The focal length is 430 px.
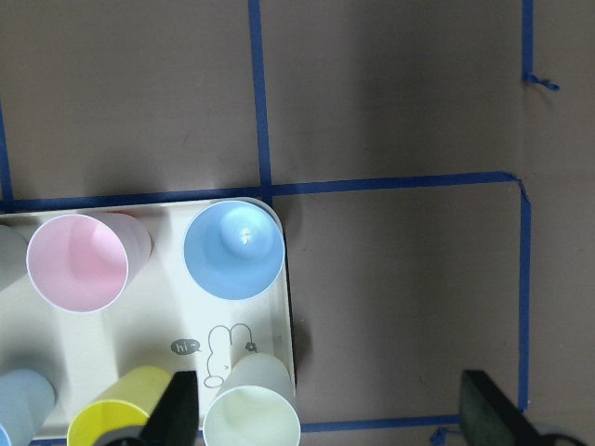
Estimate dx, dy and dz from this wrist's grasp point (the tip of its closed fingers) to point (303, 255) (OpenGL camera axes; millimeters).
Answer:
(-9, 29, -247)

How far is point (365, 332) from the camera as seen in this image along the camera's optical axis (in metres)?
0.418

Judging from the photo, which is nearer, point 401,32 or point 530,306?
point 401,32

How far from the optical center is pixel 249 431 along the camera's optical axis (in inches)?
15.24

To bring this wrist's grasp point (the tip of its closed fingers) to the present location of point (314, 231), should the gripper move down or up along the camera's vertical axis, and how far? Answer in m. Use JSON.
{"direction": "up", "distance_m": 0.051}

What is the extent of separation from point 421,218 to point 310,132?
0.130 m

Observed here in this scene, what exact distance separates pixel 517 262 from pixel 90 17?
1.462 ft

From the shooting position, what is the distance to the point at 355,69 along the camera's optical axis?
0.382 metres

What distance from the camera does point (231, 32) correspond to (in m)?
0.377

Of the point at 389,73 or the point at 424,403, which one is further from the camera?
the point at 424,403

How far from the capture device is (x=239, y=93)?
0.385m

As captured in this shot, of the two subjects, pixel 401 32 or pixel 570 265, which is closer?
pixel 401 32

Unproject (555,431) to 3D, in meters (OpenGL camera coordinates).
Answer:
(0.258, -0.209, -0.433)

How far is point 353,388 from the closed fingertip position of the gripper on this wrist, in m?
0.288

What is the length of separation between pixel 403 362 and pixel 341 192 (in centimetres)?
17.8

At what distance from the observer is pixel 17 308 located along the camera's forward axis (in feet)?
1.342

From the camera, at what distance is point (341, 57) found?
1.248 ft

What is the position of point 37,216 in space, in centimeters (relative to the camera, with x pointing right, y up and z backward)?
(-24.2, 0.7, -39.7)

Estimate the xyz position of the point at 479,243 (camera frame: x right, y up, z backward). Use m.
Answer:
(0.169, -0.018, -0.405)

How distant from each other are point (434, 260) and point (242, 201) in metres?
0.188

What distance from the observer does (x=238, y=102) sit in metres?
0.386

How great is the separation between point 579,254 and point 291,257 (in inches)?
10.74

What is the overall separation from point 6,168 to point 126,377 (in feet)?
0.722

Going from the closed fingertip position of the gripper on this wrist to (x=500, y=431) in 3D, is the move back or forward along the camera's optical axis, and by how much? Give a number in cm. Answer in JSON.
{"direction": "back", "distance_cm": 4.4}

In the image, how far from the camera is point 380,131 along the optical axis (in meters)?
0.390
